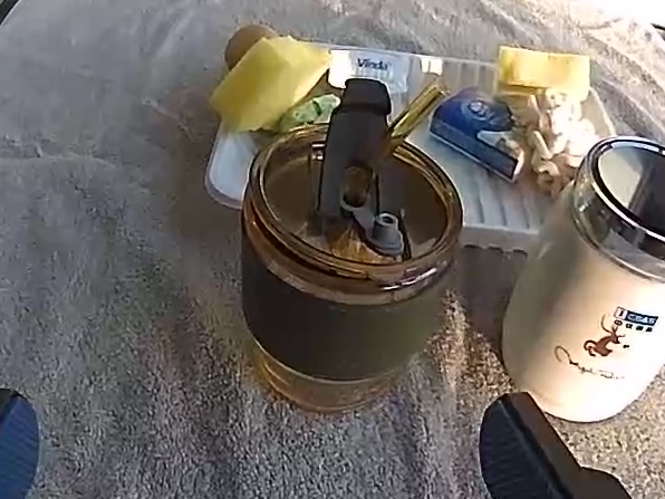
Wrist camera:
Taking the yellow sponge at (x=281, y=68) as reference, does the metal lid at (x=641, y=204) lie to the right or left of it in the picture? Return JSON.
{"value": "right"}

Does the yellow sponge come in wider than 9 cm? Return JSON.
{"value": false}

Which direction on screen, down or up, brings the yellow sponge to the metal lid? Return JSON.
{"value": "down"}

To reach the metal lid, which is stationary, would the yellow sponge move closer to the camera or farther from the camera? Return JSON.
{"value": "closer"}

